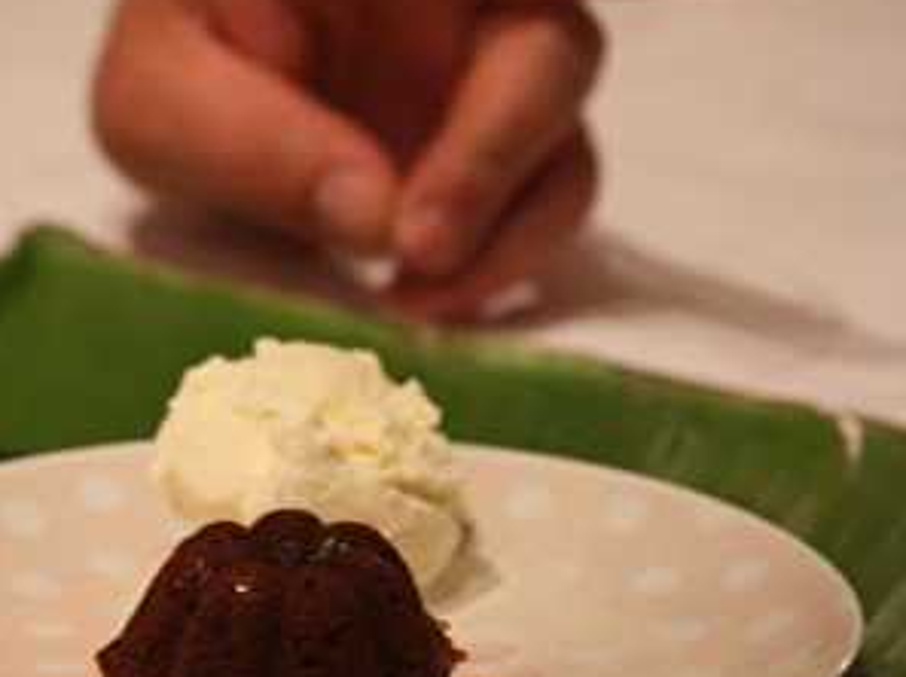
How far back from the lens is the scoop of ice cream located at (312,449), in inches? About 28.9 inches
